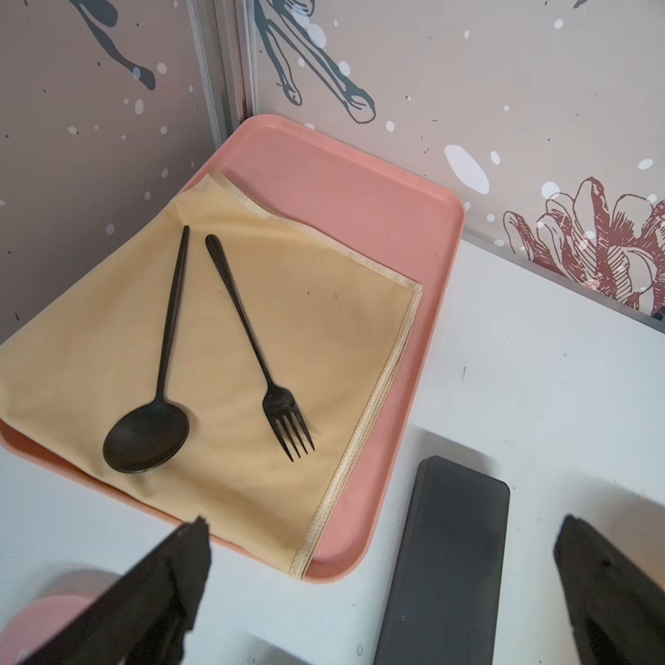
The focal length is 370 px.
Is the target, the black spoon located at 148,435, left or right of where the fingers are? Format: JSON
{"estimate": "left"}
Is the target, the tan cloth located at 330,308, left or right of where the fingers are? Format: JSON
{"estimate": "left"}
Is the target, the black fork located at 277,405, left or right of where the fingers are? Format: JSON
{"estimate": "left"}
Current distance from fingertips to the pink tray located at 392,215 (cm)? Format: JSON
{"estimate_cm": 35.8}
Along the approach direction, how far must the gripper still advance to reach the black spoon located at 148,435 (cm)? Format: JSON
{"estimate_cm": 13.2}
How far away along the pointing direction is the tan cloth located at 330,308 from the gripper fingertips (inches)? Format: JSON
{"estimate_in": 9.7}
